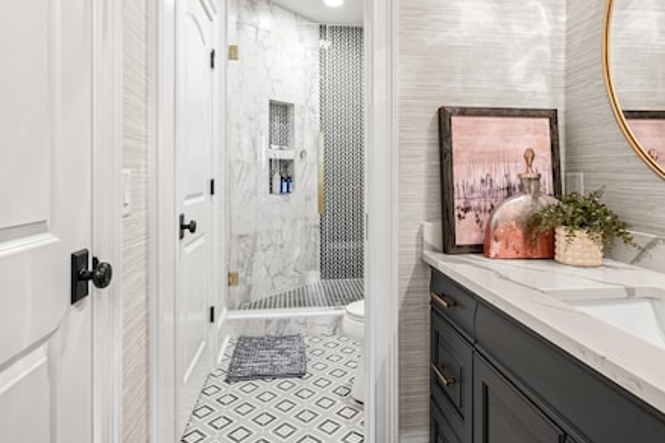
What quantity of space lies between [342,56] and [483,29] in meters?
2.84

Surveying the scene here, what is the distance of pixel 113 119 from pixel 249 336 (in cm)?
242

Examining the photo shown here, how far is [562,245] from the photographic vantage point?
4.73ft

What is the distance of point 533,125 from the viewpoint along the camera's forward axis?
5.45ft

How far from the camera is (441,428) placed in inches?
61.9

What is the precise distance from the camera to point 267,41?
3817 mm

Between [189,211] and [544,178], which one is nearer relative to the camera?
[544,178]

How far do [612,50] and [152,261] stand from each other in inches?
65.4

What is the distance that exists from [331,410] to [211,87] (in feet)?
6.28

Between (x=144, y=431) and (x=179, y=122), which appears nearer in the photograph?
(x=144, y=431)

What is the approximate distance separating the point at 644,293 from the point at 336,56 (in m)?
3.68

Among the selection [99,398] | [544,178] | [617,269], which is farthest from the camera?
[544,178]

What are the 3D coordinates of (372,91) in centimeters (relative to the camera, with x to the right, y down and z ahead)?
(14, -47, 161)

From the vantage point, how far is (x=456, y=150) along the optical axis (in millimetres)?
1611

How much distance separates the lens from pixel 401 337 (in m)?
1.70

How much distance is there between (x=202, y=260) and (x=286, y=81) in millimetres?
2058

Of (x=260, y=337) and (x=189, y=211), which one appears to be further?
(x=260, y=337)

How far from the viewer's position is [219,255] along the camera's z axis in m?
3.10

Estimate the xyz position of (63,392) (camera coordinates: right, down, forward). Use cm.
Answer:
(-55, 35, 100)

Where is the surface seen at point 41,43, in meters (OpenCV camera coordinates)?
(-0.54, -0.33, 0.84)

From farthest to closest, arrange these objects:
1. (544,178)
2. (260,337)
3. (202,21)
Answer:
(260,337), (202,21), (544,178)

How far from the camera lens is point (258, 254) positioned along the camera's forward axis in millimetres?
3851

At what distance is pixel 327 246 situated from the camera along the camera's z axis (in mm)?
4538
